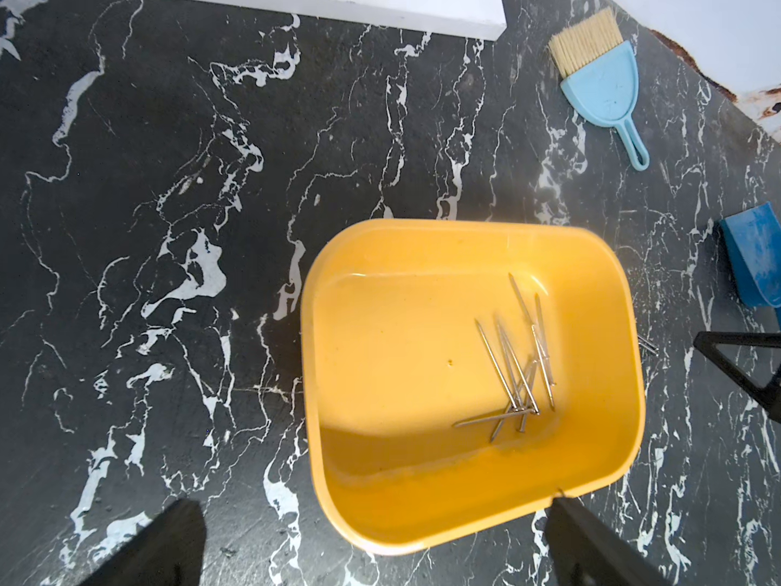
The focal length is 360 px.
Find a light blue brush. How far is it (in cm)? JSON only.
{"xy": [593, 56], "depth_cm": 36.9}
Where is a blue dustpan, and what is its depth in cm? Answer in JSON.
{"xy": [600, 90], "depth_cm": 37.1}
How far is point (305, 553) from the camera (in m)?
0.226
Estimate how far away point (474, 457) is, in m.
0.272
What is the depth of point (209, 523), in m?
0.208
